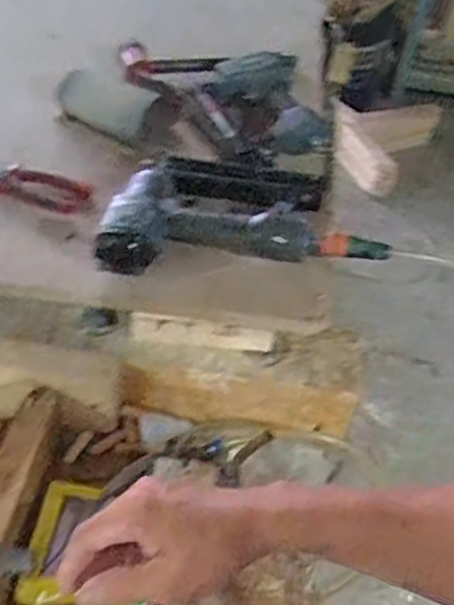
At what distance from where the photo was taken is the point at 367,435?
1.775 m

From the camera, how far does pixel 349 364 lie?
2.497ft

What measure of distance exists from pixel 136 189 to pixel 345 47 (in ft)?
3.136

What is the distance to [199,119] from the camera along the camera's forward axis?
0.954 m

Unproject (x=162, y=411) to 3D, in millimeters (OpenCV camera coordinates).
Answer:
(-78, 130, 795)

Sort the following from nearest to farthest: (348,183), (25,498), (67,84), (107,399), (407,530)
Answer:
(407,530), (25,498), (107,399), (67,84), (348,183)

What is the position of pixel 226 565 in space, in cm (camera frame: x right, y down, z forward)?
(-0.1, 17.6, 44.7)

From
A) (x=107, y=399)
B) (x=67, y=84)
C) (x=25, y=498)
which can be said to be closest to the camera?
(x=25, y=498)

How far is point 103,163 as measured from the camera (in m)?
0.856

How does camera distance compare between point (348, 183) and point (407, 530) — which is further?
point (348, 183)

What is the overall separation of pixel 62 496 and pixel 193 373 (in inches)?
7.52

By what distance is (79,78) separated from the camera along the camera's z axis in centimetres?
99.6

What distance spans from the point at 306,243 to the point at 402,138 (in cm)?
219.9

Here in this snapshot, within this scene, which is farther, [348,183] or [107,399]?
[348,183]

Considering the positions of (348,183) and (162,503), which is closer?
(162,503)

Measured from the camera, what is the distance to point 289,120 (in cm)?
89.9

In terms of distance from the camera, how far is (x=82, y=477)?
28.41 inches

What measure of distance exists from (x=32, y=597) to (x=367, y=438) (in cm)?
126.7

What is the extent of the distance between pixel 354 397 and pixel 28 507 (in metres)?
0.366

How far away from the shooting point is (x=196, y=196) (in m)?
0.806

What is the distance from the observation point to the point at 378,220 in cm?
260.3

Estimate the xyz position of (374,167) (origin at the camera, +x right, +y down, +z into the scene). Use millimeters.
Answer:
(543, -498, 2475)

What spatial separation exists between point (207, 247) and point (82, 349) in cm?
18.2
